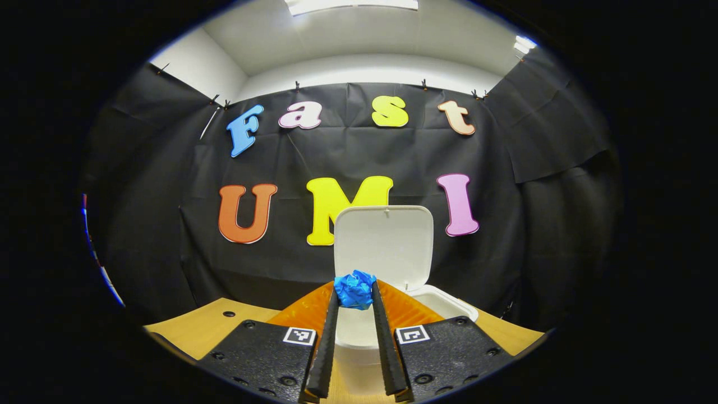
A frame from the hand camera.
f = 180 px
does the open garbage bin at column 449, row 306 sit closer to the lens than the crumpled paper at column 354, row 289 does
No.
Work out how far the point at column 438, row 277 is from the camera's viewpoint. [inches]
24.5 inches.
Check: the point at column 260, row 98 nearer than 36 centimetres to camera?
No.
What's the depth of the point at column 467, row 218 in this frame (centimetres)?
62.0 centimetres.
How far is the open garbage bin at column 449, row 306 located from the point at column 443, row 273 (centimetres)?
47.8 centimetres.
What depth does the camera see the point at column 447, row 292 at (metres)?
0.603 metres.
